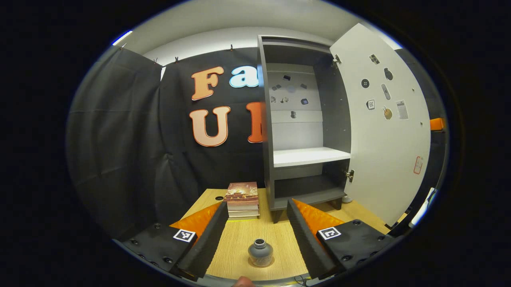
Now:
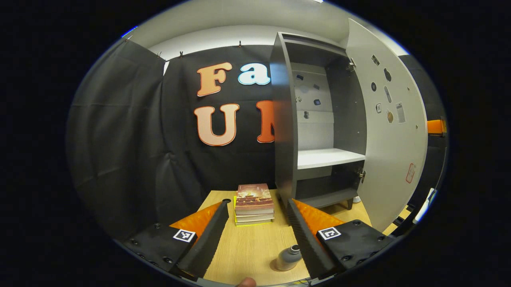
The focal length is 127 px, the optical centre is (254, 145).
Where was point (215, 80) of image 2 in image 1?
[208, 84]
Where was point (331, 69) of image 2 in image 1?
[319, 67]
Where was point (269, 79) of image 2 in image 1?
[258, 81]
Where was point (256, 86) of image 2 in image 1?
[246, 89]
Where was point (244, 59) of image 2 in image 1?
[236, 62]
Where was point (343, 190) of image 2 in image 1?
[331, 189]
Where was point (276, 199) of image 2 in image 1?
[265, 197]
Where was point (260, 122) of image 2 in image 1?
[251, 123]
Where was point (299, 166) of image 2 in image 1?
[275, 165]
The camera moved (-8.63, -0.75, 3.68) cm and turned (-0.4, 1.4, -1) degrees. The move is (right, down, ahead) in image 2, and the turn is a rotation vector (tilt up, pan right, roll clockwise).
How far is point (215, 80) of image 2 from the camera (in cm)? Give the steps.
In image 1: (208, 84)
Lens distortion: too large to triangulate
Depth ≈ 85.5 cm
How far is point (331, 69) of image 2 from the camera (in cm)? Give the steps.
In image 1: (319, 67)
Lens distortion: too large to triangulate
Depth ≈ 56.0 cm
